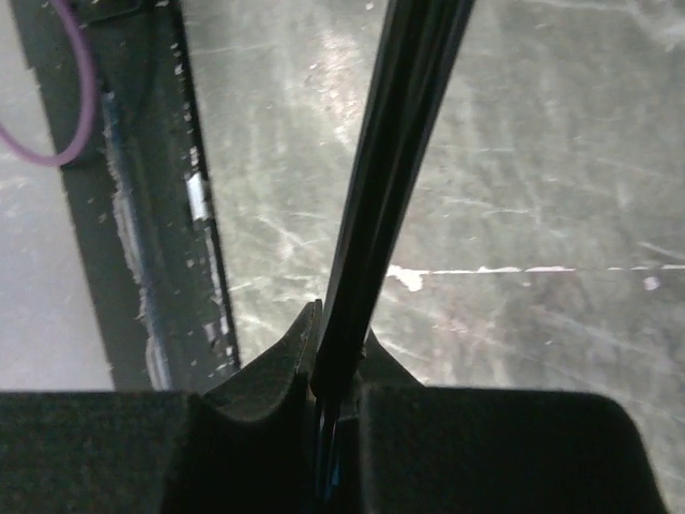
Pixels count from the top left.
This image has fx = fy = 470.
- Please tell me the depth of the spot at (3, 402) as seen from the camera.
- Roughly 1.3 in from the viewpoint.
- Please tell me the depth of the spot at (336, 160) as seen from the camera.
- Roughly 10.7 in from the viewpoint.
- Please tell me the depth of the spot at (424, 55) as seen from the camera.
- Roughly 2.4 in from the viewpoint.
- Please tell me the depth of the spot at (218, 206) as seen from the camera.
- Roughly 12.1 in from the viewpoint.
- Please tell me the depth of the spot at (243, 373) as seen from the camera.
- Roughly 3.5 in from the viewpoint.
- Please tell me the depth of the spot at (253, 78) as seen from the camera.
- Roughly 10.9 in from the viewpoint.
